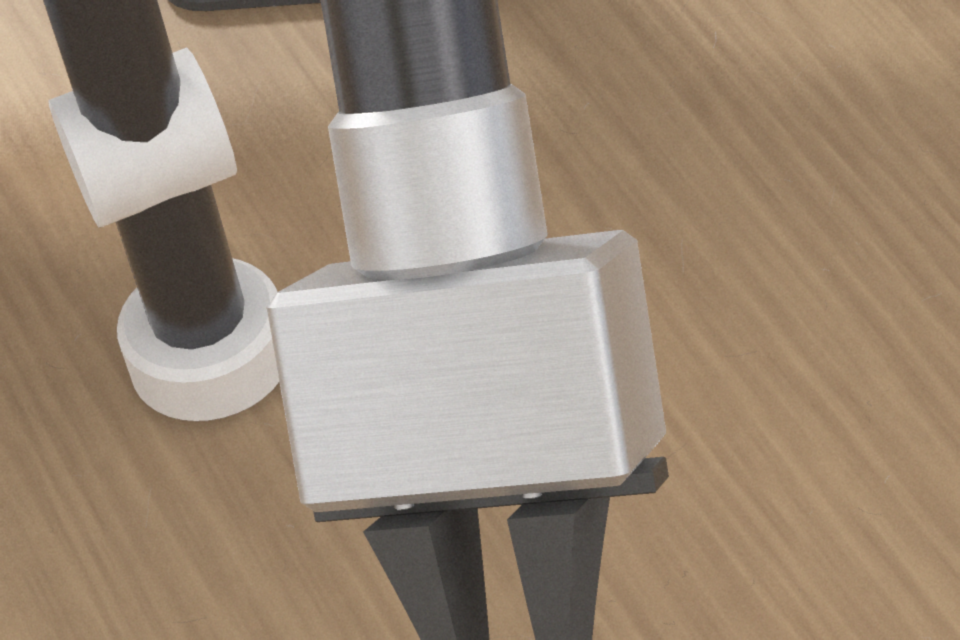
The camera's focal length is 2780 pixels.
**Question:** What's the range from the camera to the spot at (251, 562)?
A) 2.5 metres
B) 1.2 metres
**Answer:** B

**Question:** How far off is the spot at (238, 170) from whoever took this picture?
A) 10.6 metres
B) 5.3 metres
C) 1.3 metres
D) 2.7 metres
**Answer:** C

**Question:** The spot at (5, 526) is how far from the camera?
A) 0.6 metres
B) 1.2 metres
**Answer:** B

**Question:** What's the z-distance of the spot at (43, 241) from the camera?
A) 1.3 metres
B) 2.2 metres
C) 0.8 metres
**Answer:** A

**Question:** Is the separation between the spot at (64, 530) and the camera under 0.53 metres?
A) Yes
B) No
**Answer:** B

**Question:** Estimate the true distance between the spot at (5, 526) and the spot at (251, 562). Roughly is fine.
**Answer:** 0.1 metres

